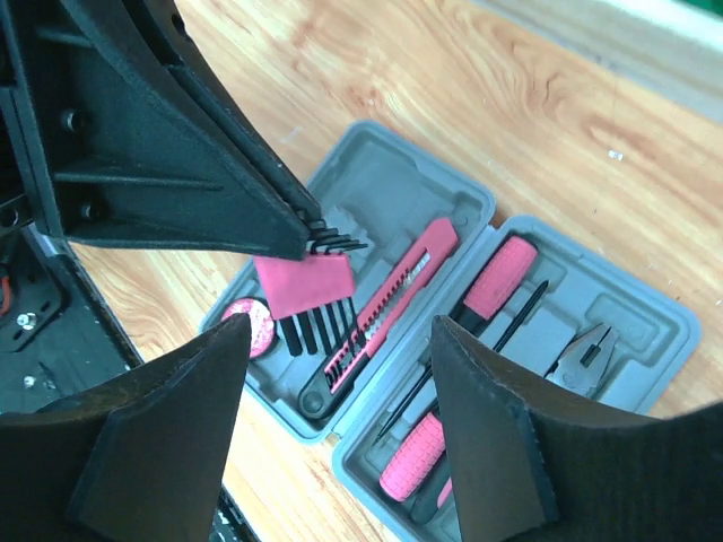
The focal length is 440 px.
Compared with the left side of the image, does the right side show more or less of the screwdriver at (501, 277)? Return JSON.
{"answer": "more"}

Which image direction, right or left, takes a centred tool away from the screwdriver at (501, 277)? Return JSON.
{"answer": "left"}

